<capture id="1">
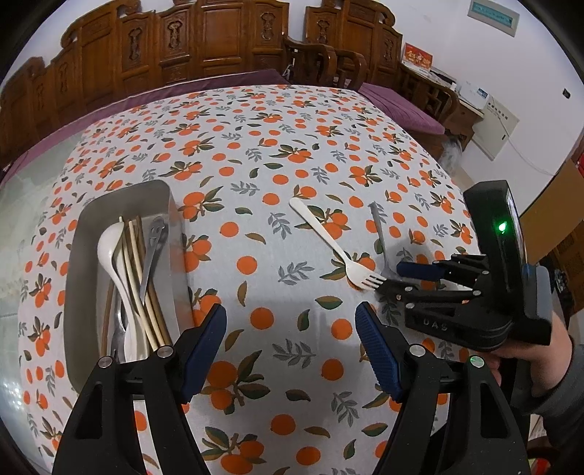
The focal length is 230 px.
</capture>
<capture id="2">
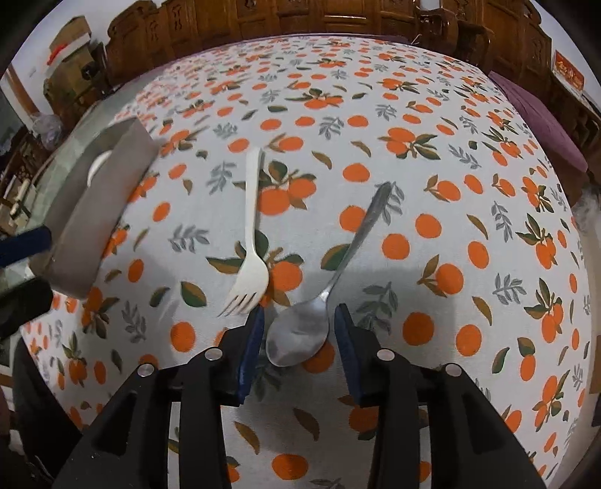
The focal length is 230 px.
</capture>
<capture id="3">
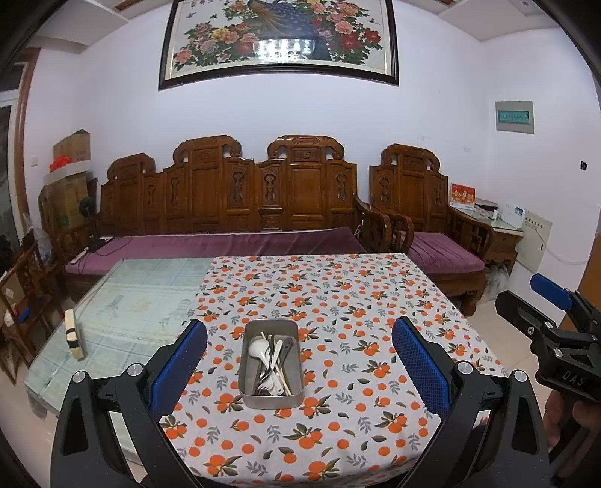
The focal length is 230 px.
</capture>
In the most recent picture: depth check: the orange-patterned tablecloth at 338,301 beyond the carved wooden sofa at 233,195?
No
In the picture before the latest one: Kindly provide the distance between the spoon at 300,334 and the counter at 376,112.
Approximately 0.222 m
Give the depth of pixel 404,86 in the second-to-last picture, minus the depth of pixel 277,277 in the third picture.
-0.576 m
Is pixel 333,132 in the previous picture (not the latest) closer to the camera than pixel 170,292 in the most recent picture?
Yes
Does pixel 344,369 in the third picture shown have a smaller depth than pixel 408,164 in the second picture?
No
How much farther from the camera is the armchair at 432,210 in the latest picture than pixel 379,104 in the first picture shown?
0.798 m
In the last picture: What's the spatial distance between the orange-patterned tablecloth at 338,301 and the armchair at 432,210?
Approximately 1.369 m
